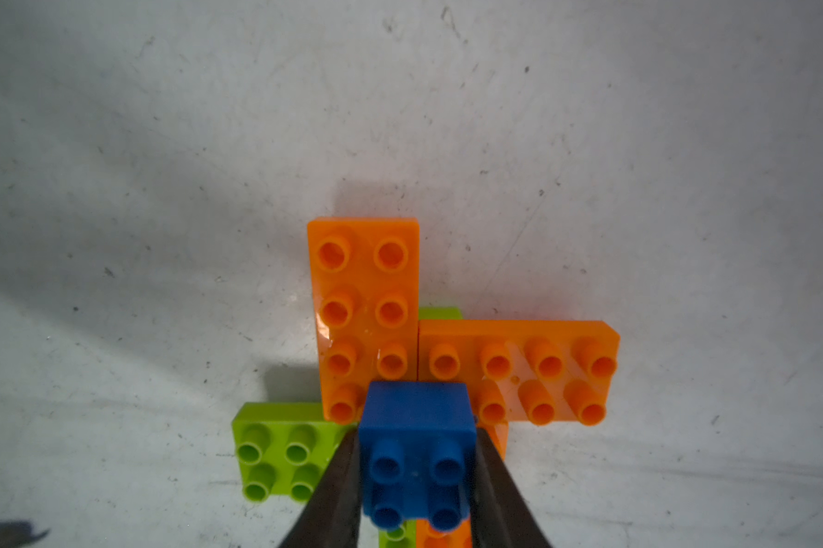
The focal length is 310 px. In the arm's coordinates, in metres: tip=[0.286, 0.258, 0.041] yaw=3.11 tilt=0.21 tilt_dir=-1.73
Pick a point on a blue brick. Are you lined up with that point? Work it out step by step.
Blue brick: at (417, 411)
Where the gripper would land: (423, 448)
Gap right in the picture ~ -0.003 m
Gap up in the picture ~ 0.016 m
Picture right, in the arm's axes = (cos(yaw), sin(yaw)) = (cos(3.11), sin(3.11)) = (-1.000, 0.032)
Picture up, in the arm's axes = (-sin(yaw), cos(yaw)) = (-0.032, -1.000)
Move = gap right * picture right + gap up * picture up = -0.003 * (-1.000, 0.032) + 0.016 * (-0.032, -1.000) = (0.002, -0.016) m
New position = tip + move = (0.286, 0.258) + (0.002, -0.016) = (0.288, 0.242) m
Distance to move = sqrt(0.002**2 + (-0.016)**2) = 0.016 m
Lined up (within 0.02 m)? 0.016 < 0.02, so yes
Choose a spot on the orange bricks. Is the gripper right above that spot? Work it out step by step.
Orange bricks: at (365, 306)
Where the gripper would land: (423, 448)
Gap right in the picture ~ -0.017 m
Gap up in the picture ~ 0.040 m
Picture right, in the arm's axes = (cos(yaw), sin(yaw)) = (cos(3.11), sin(3.11)) = (-1.000, 0.032)
Picture up, in the arm's axes = (-sin(yaw), cos(yaw)) = (-0.032, -1.000)
Move = gap right * picture right + gap up * picture up = -0.017 * (-1.000, 0.032) + 0.040 * (-0.032, -1.000) = (0.016, -0.041) m
New position = tip + move = (0.286, 0.258) + (0.016, -0.041) = (0.302, 0.217) m
Distance to move = sqrt(0.016**2 + (-0.041)**2) = 0.044 m
Lined up (within 0.02 m)? 0.044 >= 0.02, so no
